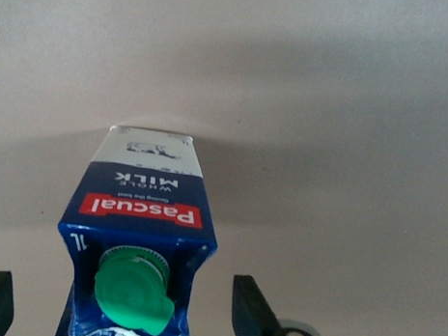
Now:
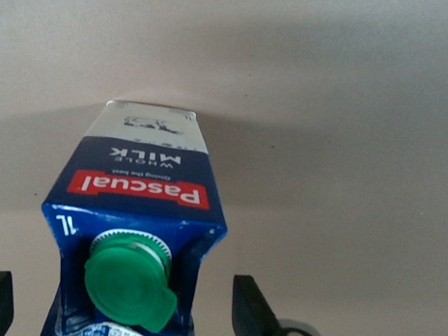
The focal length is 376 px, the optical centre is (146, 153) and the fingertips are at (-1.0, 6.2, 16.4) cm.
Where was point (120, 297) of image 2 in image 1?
[125, 304]
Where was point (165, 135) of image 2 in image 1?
[164, 160]
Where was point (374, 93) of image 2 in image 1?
[364, 114]
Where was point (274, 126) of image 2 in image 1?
[267, 149]
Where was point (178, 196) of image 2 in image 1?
[175, 217]
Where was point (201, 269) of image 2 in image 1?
[195, 281]
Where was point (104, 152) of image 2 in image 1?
[110, 176]
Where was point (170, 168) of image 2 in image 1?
[168, 191]
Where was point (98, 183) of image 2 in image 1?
[106, 205]
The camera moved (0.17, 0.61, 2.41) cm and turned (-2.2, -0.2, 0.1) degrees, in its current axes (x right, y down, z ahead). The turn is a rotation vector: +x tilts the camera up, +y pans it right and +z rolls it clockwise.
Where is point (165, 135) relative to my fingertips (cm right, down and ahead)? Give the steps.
In image 1: (164, 160)
Lens distortion: small, but the point shifts too little to triangulate reliably
Estimated depth ≈ 22.4 cm
Right of the camera = (x - centre x) * depth / focal length = (165 - 146) * 22.4 / 376 = 1.1 cm
Down from the camera = (y - centre y) * depth / focal length = (135 - 153) * 22.4 / 376 = -1.1 cm
Offset = (right, down, depth) - fingertips = (1.1, -1.1, 22.4) - (-1.0, 6.2, 16.4) = (2.1, -7.3, 6.0) cm
If I closed now, would that point be between the fingertips? no
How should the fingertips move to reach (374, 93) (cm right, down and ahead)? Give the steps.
In image 1: (364, 114)
Lens distortion: small
With the camera's turn undone = (364, 114) rotated by (2.2, 0.2, -0.1) degrees = (367, 99)
Shift in x = 367 - 374 = -7 px, too small to triangulate
Estimated depth ≈ 30.4 cm
Right of the camera ≈ 18.6 cm
Down from the camera ≈ -5.0 cm
Offset = (right, down, depth) - fingertips = (18.6, -5.0, 30.4) - (-1.0, 6.2, 16.4) = (19.6, -11.2, 14.0) cm
If I closed now, would that point be between the fingertips? no
